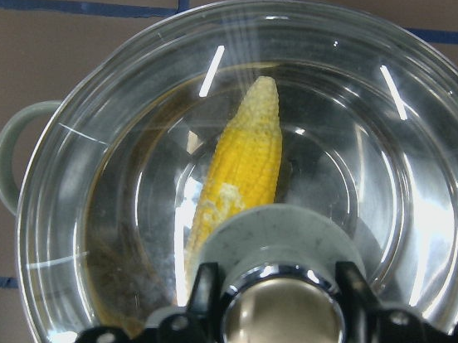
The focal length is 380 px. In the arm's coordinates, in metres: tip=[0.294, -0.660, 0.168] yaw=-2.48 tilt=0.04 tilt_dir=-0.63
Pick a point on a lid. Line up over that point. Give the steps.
Lid: pixel (397, 150)
Where the gripper would land: (277, 285)
Gap right in the image ~ 0.082 m
Gap up in the image ~ 0.048 m
Image right, in the arm's axes = (cos(yaw), sin(yaw)) = (cos(-2.48), sin(-2.48)) = (-0.789, -0.614)
Image up, in the arm's axes = (-sin(yaw), cos(yaw)) = (0.614, -0.789)
Move = gap right * image right + gap up * image up = 0.082 * (-0.789, -0.614) + 0.048 * (0.614, -0.789) = (-0.035, -0.088) m
Goal = tip + move = (0.294, -0.660) + (-0.035, -0.088) = (0.259, -0.748) m
Length of the move = sqrt((-0.035)**2 + (-0.088)**2) = 0.095 m
Lined up before the move (within 0.02 m)? 0.095 >= 0.02, so no
